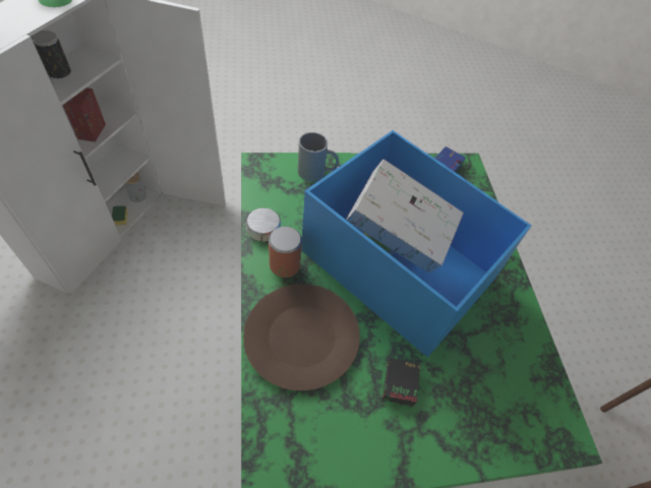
1. What's the depth of the box @ x=401, y=382 in this frame (centimeters)? Format: JSON
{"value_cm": 98.0}
2. What's the depth of the mug @ x=313, y=161 in this frame (centimeters)? Format: JSON
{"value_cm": 126.4}
3. What's the depth of the plate @ x=301, y=337 in this frame (centimeters)? Format: JSON
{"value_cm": 105.2}
4. What's the depth of the can @ x=261, y=224 in this frame (centimeters)? Format: JSON
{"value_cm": 118.5}
